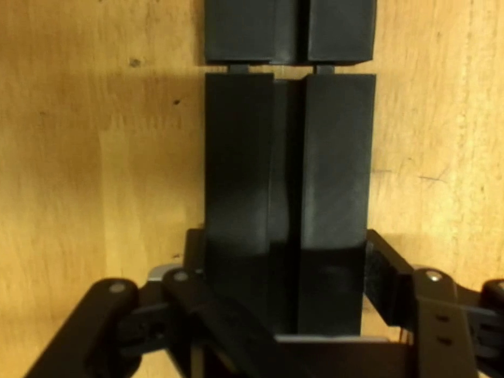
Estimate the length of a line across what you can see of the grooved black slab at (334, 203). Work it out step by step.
Real span: about 2.6 cm
Opposite edges: (302, 203), (367, 205)
Span in pixels = sqrt((367 - 302)^2 + (205 - 203)^2) = 65 px
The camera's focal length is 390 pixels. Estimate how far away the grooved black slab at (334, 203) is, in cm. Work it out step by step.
Depth = focal length * real span / span in pixels = 390 * 2.6 / 65 = 15.6 cm
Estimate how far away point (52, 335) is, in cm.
18.0
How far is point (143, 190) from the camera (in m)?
0.169
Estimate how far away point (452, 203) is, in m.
0.178
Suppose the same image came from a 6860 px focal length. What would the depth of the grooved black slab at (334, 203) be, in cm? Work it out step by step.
Depth = focal length * real span / span in pixels = 6860 * 2.6 / 65 = 274.4 cm
